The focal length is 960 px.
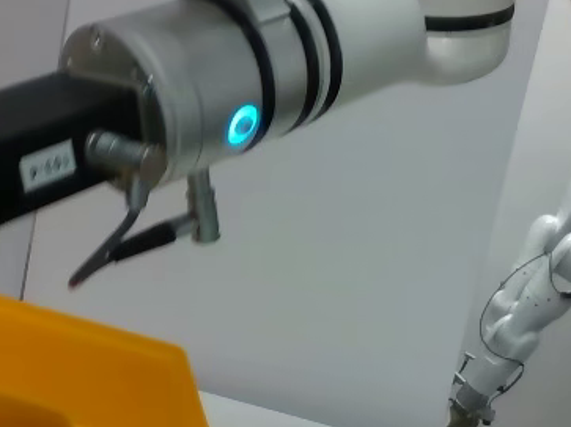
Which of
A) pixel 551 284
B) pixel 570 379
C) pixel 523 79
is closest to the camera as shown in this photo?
pixel 523 79

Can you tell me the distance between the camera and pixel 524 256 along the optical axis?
2.236 m

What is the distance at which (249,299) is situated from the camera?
0.860 meters

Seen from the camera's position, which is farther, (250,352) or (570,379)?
(570,379)

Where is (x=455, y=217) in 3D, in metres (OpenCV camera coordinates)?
(0.145, 0.004, 0.835)

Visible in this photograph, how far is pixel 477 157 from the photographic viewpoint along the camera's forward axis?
2.717 feet

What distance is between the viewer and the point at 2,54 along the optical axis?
2.480ft

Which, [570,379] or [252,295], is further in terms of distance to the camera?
[570,379]

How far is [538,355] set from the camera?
2.568 m

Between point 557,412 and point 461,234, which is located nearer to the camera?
point 461,234

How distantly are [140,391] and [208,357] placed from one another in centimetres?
33.7

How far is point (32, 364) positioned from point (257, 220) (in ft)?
1.111

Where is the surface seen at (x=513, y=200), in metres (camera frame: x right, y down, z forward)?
(0.603, -0.034, 2.597)

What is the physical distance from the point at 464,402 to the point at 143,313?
138.3 centimetres

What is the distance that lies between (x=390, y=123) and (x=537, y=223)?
1528 mm

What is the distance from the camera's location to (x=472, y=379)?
6.857 feet

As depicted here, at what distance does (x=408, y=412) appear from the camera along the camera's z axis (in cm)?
85.5

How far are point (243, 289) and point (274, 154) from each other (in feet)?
0.410

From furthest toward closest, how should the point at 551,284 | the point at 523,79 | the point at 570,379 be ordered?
the point at 570,379
the point at 551,284
the point at 523,79

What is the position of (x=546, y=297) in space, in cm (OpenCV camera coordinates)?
(52.4, 17.1, 196.5)

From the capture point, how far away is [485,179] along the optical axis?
32.65 inches

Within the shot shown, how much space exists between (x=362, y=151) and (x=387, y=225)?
0.068m

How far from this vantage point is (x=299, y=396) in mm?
863
